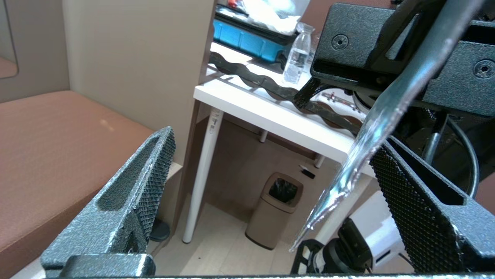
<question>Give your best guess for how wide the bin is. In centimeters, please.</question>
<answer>Approximately 14.8 cm.</answer>
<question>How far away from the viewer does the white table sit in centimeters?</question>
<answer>Approximately 67.6 cm.</answer>
